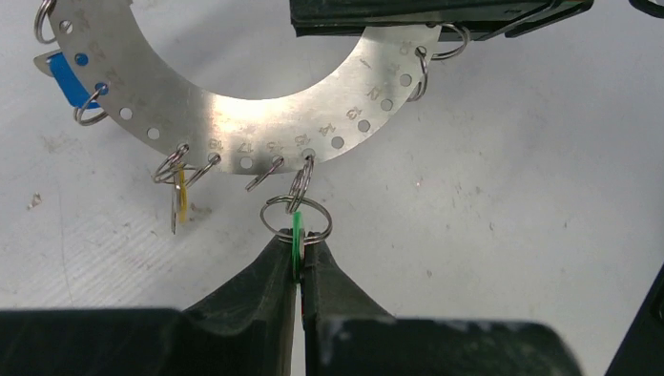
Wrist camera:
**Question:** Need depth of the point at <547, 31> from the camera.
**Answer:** 445 mm

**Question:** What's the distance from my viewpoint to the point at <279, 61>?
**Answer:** 322 mm

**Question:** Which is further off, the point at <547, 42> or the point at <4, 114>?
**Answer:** The point at <547, 42>

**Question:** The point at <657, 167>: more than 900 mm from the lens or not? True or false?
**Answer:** False

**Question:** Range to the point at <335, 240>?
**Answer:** 311 mm

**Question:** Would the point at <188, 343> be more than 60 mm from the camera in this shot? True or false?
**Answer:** False

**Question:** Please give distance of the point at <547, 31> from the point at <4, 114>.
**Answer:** 490 mm

